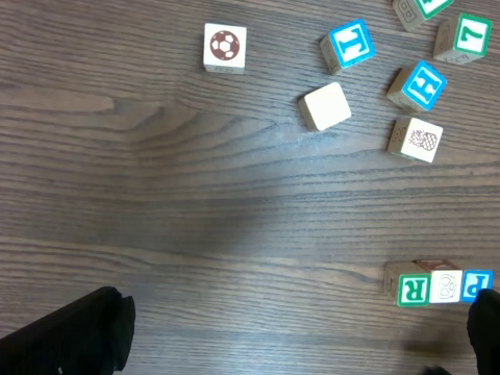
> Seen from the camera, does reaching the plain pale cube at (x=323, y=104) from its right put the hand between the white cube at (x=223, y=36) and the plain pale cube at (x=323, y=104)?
no
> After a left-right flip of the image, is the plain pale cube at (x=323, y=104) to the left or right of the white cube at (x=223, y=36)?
left
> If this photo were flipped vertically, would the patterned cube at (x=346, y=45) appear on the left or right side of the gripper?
right
